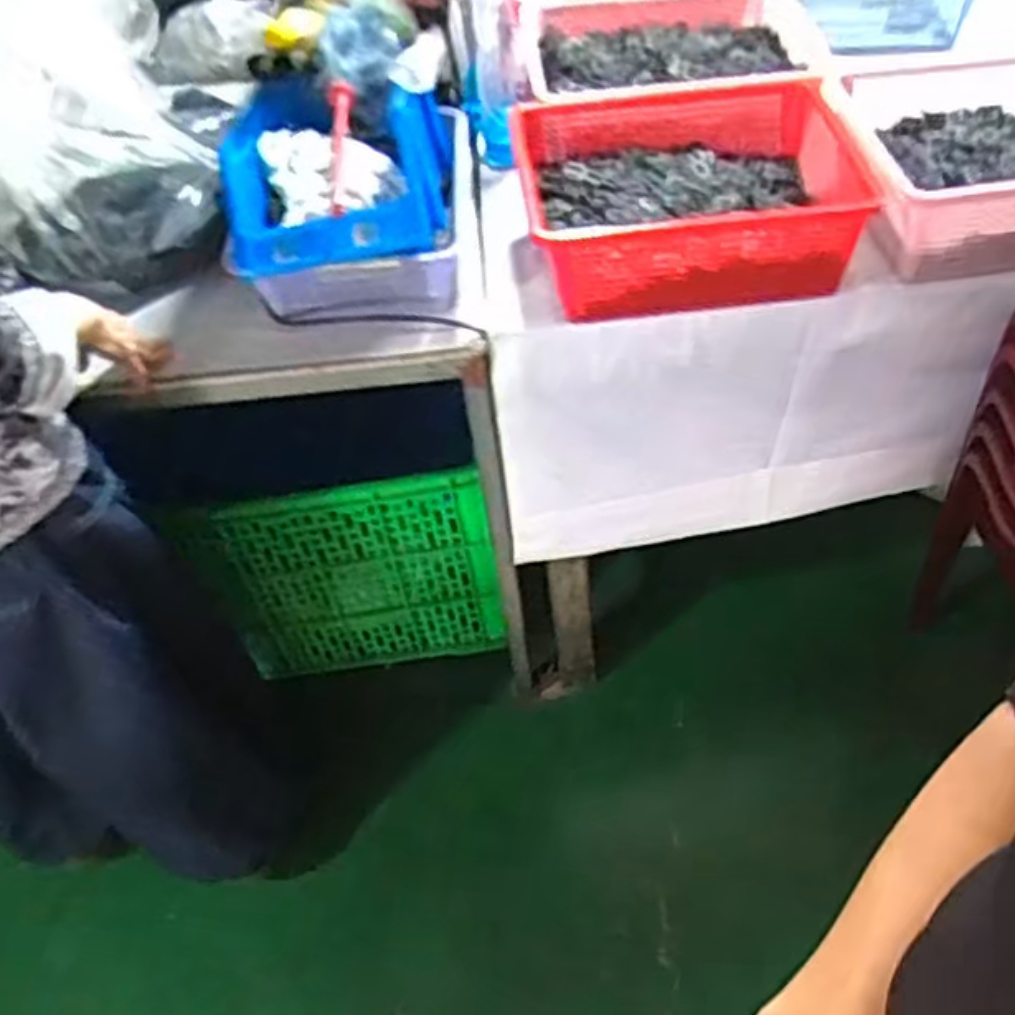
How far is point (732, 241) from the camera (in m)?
1.050
